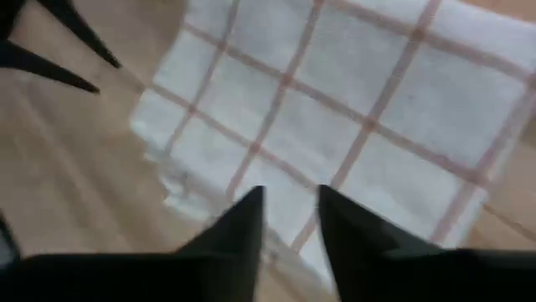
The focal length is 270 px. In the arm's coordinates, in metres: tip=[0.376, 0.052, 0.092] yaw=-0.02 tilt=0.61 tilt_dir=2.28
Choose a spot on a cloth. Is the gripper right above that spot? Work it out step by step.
Cloth: at (363, 96)
Going straight down, the gripper lands at: (340, 188)
Error right in the picture ≈ 0.019 m
Error up in the picture ≈ 0.067 m
Picture right, in the arm's axes = (cos(yaw), sin(yaw)) = (cos(-0.02), sin(-0.02)) = (1.000, -0.020)
Picture up, in the arm's axes = (-sin(yaw), cos(yaw)) = (0.020, 1.000)
Move = error right × picture right + error up × picture up = 0.019 × (1.000, -0.020) + 0.067 × (0.020, 1.000) = (0.020, 0.067) m
Target = tip + move = (0.376, 0.052) + (0.020, 0.067) = (0.396, 0.119) m
Length of the move = √(0.020² + 0.067²) = 0.070 m
Lined up (within 0.02 m)? 0.070 ≥ 0.02, so no
